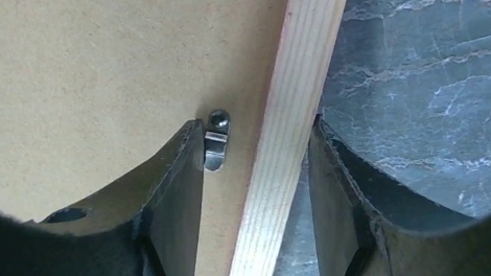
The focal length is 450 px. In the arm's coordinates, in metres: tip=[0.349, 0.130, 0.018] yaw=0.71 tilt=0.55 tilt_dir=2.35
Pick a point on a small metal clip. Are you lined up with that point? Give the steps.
Small metal clip: at (219, 118)
Spot straight below the gripper: (257, 128)
Offset right in the picture ≈ -0.014 m
Offset up in the picture ≈ 0.001 m
Picture right, in the arm's axes = (cos(yaw), sin(yaw)) = (cos(0.71), sin(0.71)) = (0.758, 0.652)
Picture up, in the arm's axes = (-sin(yaw), cos(yaw)) = (-0.652, 0.758)
Move = offset right × picture right + offset up × picture up = -0.014 × (0.758, 0.652) + 0.001 × (-0.652, 0.758) = (-0.011, -0.008) m
Goal = tip + move = (0.349, 0.130) + (-0.011, -0.008) = (0.338, 0.122) m
Distance to move = √((-0.011)² + (-0.008)²) = 0.014 m
Lined up (within 0.02 m)? 0.014 < 0.02, so yes
